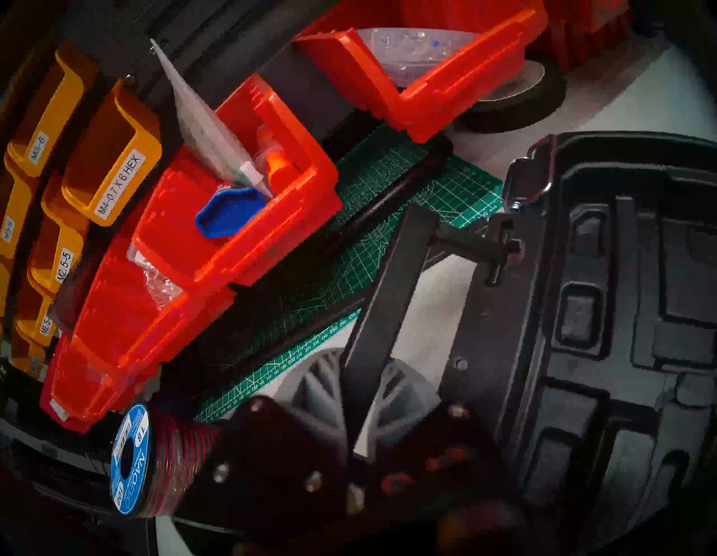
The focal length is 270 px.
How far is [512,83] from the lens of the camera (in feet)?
0.736

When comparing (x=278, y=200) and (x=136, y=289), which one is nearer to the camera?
(x=278, y=200)

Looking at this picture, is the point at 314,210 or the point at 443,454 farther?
the point at 314,210

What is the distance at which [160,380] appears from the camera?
0.288 meters

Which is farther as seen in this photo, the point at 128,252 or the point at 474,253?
the point at 128,252

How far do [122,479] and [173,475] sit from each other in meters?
0.053

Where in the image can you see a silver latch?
(524, 186)

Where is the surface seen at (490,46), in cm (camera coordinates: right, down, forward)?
(6.4, -11.2, 10.9)

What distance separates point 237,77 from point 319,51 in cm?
11.6

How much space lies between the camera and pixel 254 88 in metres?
0.161

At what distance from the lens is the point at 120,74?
18.0cm

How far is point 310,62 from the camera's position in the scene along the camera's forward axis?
21.0 cm

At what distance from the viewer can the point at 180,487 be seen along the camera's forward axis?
0.537 feet

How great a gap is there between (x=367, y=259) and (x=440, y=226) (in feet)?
0.466

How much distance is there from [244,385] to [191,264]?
16.3 cm

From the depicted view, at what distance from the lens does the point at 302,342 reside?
242 millimetres

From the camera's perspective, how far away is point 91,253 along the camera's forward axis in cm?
20.0

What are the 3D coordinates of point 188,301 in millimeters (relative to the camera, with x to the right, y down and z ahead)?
(-97, 13, 148)
